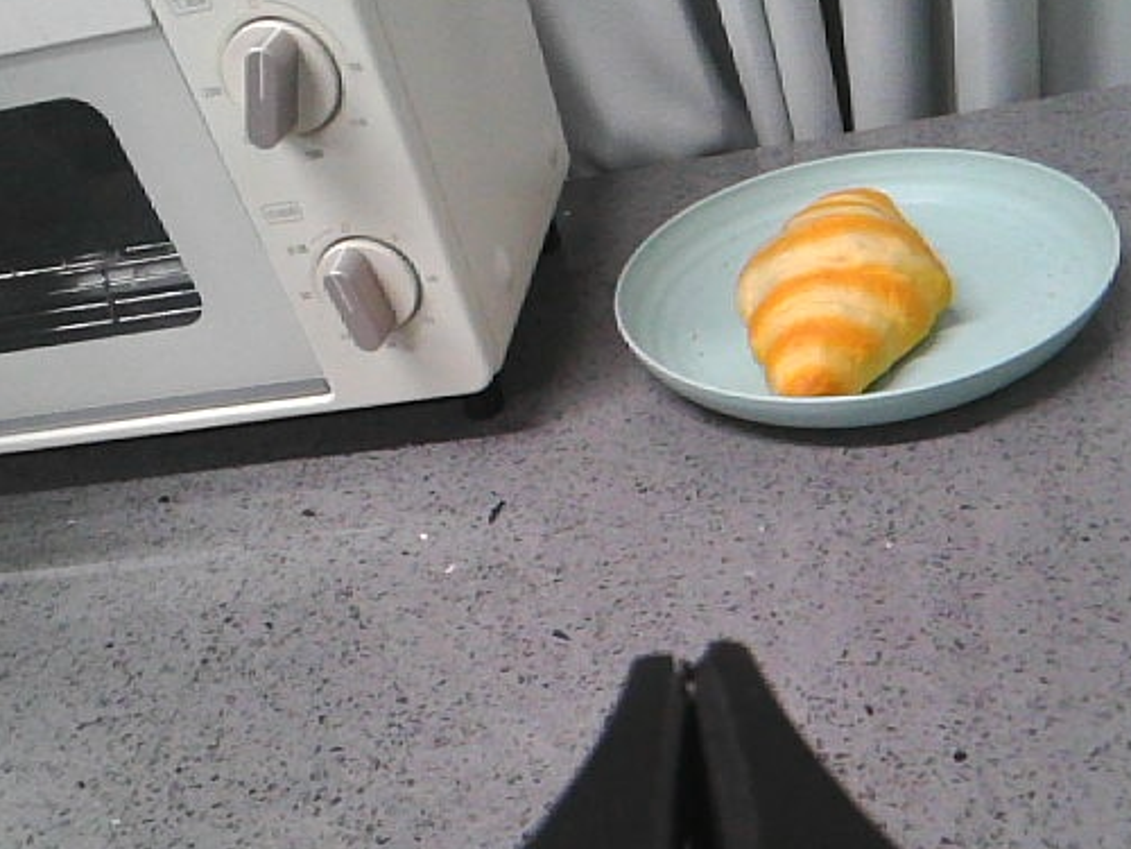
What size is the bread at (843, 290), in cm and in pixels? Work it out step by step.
Actual span: about 8.0 cm
Edge pixels: (758, 361), (915, 231)
Apparent span = sqrt((915 - 758)^2 + (361 - 231)^2) = 204 px
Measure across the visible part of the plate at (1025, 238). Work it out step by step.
Actual span: about 19.4 cm
Edge pixels: (620, 329), (1117, 246)
Apparent span = sqrt((1117 - 620)^2 + (329 - 246)^2) = 504 px
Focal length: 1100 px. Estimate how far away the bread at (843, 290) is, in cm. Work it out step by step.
Distance = focal length * actual span / apparent span = 1100 * 8.0 / 204 = 43.1 cm
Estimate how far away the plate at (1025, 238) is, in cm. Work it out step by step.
Distance = focal length * actual span / apparent span = 1100 * 19.4 / 504 = 42.3 cm
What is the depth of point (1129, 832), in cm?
25.6
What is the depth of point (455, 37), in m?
0.419
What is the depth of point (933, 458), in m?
0.377
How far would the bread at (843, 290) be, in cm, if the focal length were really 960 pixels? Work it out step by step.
Distance = focal length * actual span / apparent span = 960 * 8.0 / 204 = 37.6 cm
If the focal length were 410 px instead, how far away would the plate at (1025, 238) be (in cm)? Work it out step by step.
Distance = focal length * actual span / apparent span = 410 * 19.4 / 504 = 15.8 cm
